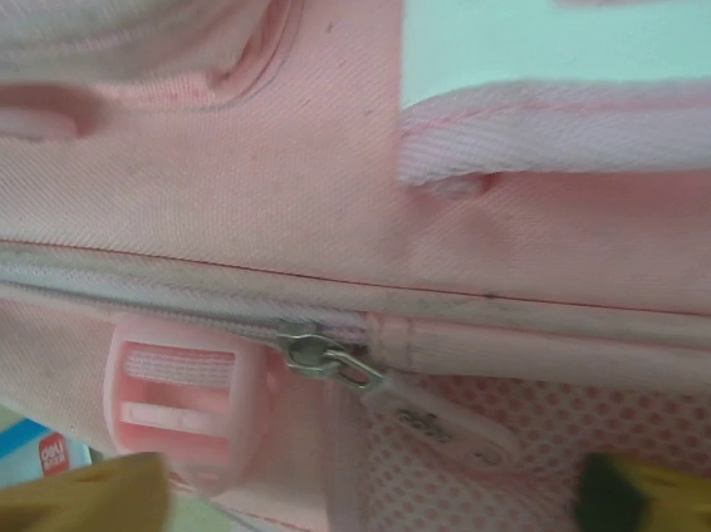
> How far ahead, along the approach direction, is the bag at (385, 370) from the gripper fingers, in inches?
0.3
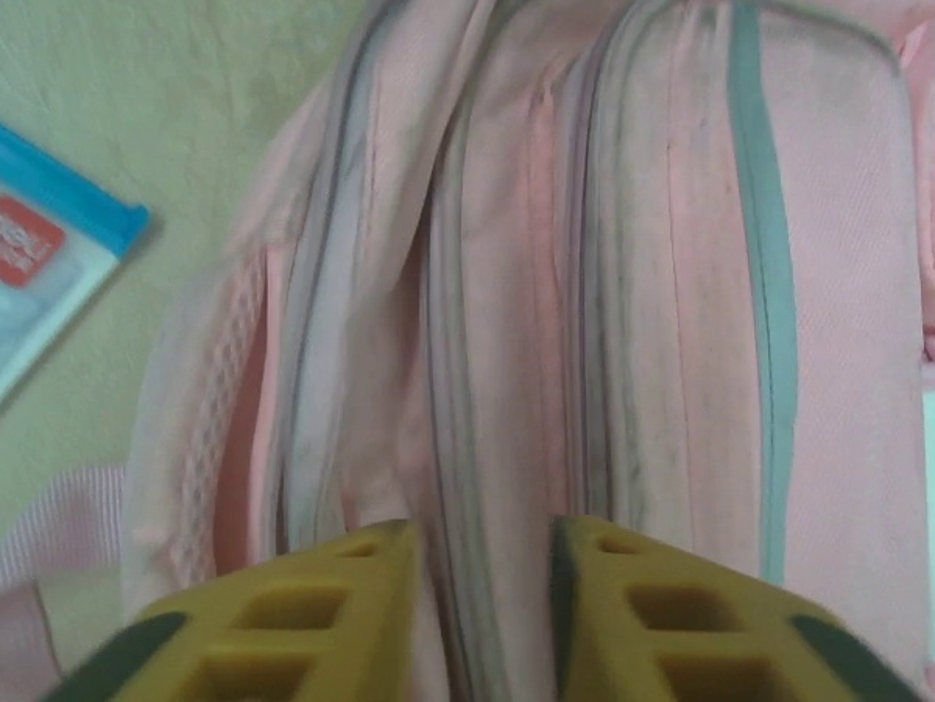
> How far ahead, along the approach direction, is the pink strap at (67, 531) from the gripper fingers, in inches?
1.7
